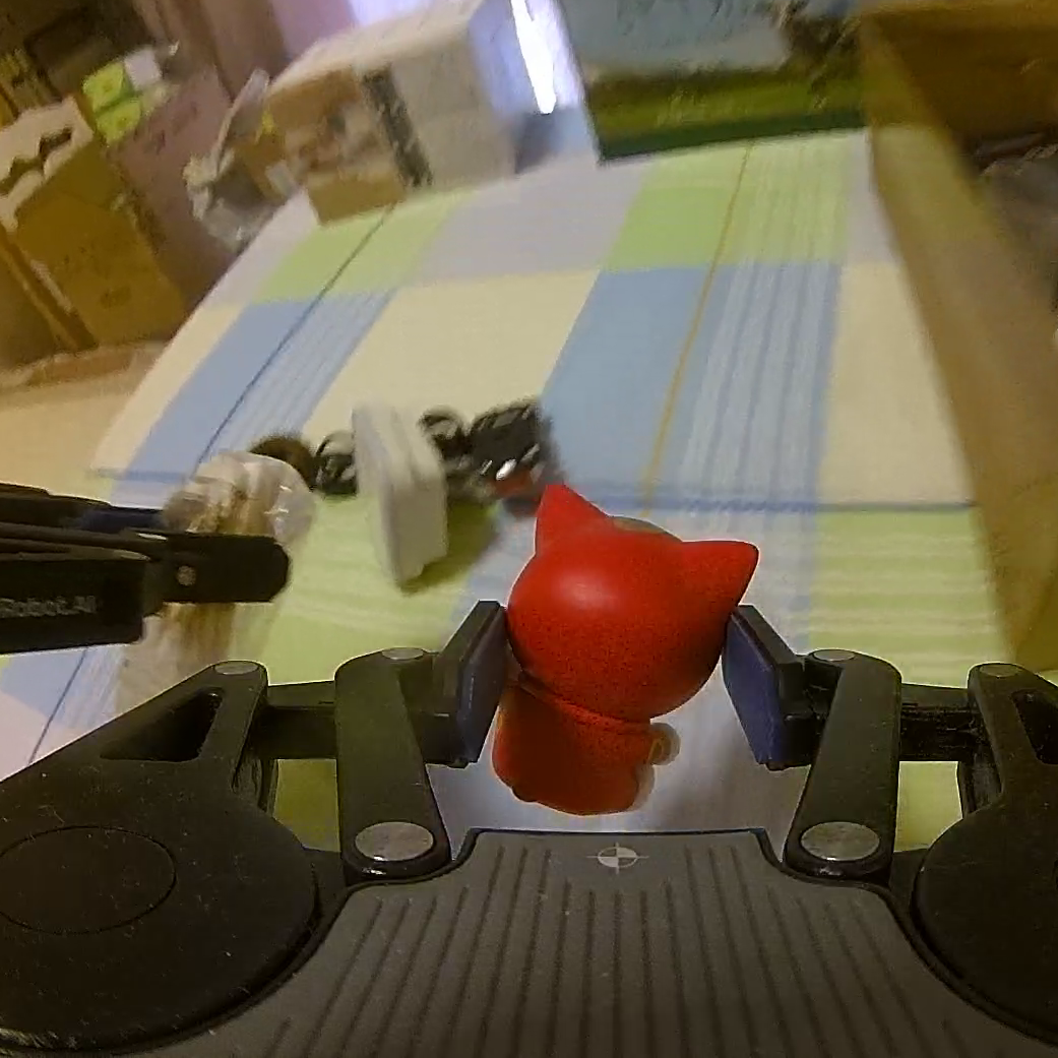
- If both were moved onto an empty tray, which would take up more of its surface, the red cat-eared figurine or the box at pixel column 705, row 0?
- The box
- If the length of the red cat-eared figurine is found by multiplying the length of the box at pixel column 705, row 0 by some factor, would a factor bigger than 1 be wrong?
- Yes
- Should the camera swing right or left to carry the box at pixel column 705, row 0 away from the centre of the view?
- Left
